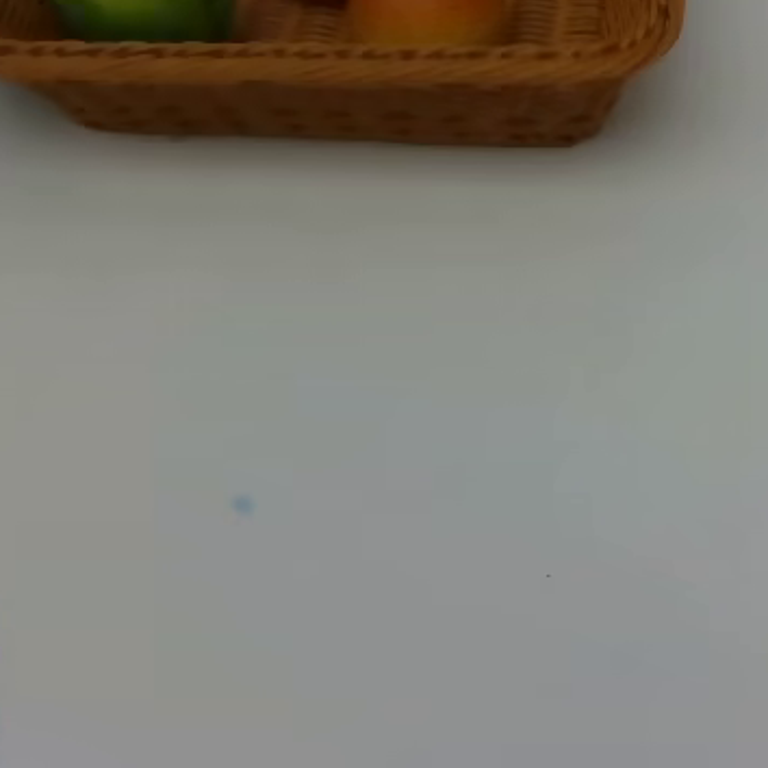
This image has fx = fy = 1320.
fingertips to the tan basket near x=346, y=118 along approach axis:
17.0 inches
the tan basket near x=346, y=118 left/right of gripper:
left
